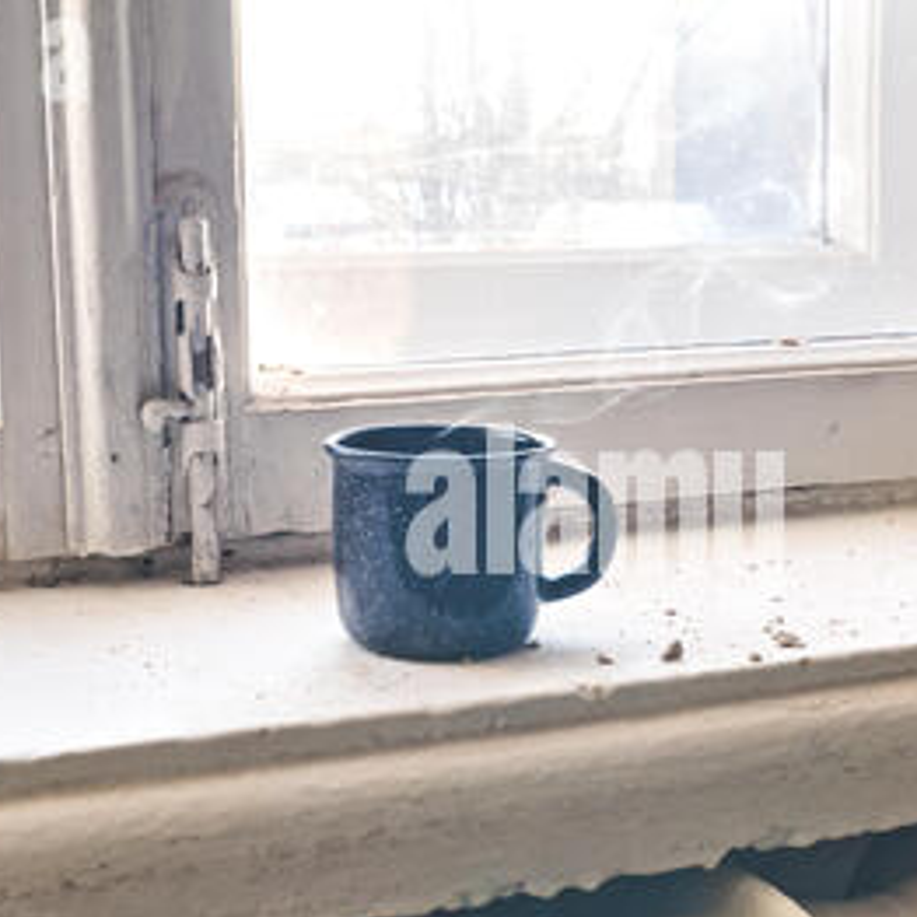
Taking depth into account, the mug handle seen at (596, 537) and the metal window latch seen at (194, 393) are 0.19m apart.
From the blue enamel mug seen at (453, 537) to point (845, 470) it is 0.33m.
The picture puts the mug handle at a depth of 1.21m.
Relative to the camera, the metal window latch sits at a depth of 1.29m.
